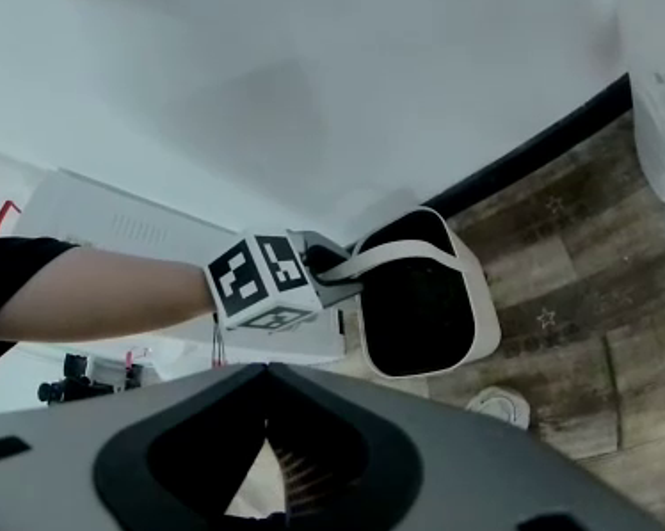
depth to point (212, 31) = 23.0 cm
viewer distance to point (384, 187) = 54.6 cm
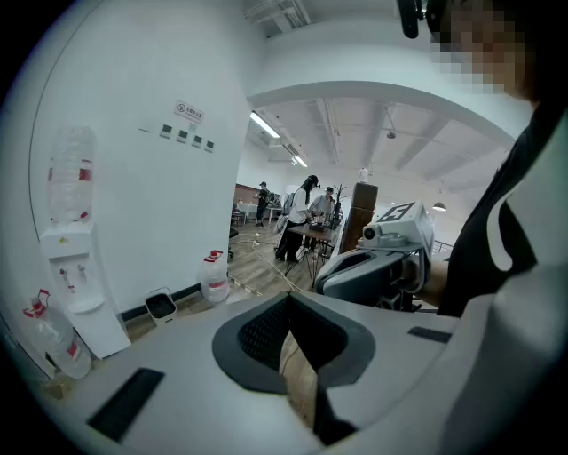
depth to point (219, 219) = 136.1 cm
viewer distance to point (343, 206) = 485.7 cm
